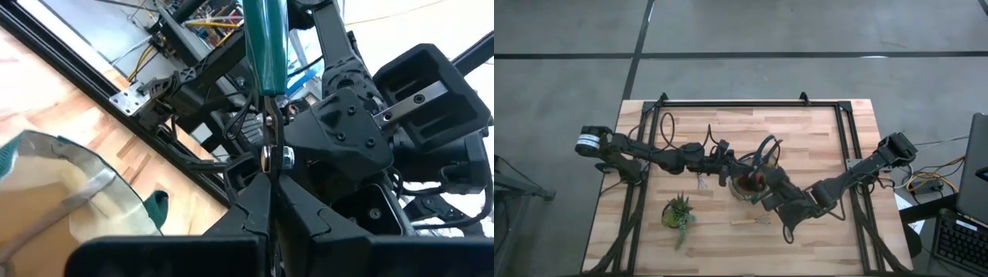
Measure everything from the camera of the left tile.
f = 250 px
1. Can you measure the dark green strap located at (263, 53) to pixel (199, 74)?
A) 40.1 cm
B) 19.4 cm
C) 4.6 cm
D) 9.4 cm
A
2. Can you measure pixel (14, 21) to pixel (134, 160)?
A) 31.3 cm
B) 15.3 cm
A
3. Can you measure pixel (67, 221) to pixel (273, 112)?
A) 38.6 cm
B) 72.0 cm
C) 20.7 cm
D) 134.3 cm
C
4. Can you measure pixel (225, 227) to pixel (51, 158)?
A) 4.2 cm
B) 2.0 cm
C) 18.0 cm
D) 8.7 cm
C
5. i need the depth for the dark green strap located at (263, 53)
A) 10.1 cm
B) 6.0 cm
A
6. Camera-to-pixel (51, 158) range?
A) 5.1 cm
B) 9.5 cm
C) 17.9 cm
C
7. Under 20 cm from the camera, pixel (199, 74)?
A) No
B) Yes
A
